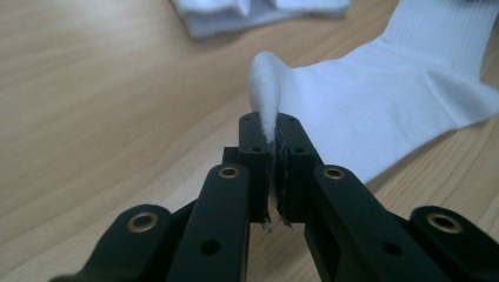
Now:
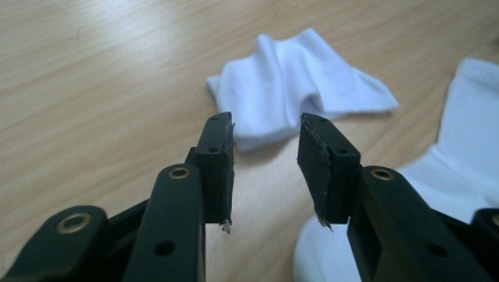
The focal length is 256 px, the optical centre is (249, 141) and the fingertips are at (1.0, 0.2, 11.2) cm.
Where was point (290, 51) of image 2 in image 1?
out of view
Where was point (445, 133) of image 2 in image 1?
[390, 26]
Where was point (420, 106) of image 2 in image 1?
[374, 12]
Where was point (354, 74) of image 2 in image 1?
out of view
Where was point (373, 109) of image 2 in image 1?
[327, 8]
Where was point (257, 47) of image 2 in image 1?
out of view
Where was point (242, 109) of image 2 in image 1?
out of view
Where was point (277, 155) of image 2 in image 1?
[230, 44]
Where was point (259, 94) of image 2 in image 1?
out of view
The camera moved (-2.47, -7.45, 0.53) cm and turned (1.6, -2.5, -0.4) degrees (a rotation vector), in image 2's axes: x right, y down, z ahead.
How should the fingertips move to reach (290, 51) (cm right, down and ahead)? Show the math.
Match in image 1: out of view, so can't triangulate
Depth ≈ 21.6 cm
Right of the camera = (x - centre x) × depth / focal length = (290 - 249) × 21.6 / 256 = 3.5 cm
Down from the camera = (y - centre y) × depth / focal length = (51 - 141) × 21.6 / 256 = -7.6 cm
Offset = (right, down, depth) - fingertips = (3.5, -7.6, 21.6) - (1.0, 0.2, 11.2) = (2.5, -7.8, 10.4) cm
Between the fingers? no
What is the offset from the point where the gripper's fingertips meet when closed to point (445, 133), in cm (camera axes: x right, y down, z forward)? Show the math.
Match in image 1: (390, 26)
Lens distortion: small
Without the rotation = (390, 26) rotated by (-1.6, 2.5, 0.4) degrees = (404, 33)
Parallax in y = 33 - 133 = -100 px
Pixels from centre = 33 - 141 = -108 px
Depth = (focal length × move down - pixels from centre × move ahead) / parallax = (256 × (-7.45) - (-108) × 0.53) / (-100) = (-1907.2 - (-57.24)) / (-100) = -1849.96 / (-100) = 18.5 cm
Right of the camera = (x - centre x) × depth / focal length = (445 - 249) × 18.5 / 256 = 14.2 cm
Down from the camera = (y - centre y) × depth / focal length = (133 - 141) × 18.5 / 256 = -0.6 cm
Offset = (right, down, depth) - fingertips = (14.2, -0.6, 18.5) - (1.0, 0.2, 11.2) = (13.2, -0.8, 7.3) cm
Between the fingers? no
